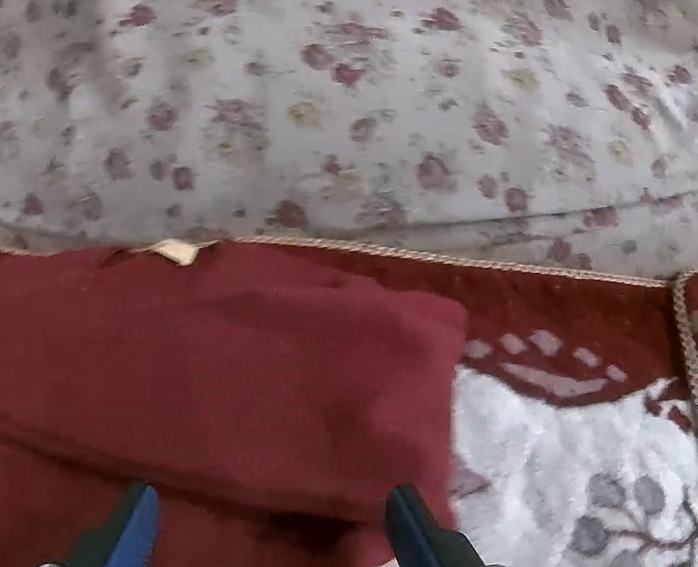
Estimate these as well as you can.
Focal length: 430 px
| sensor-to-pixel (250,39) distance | 31.1 cm |
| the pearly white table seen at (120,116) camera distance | pearly white table not visible |
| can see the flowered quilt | yes |
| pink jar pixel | no pink jar visible |
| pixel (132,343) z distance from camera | 21.1 cm |
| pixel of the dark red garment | (111,454) |
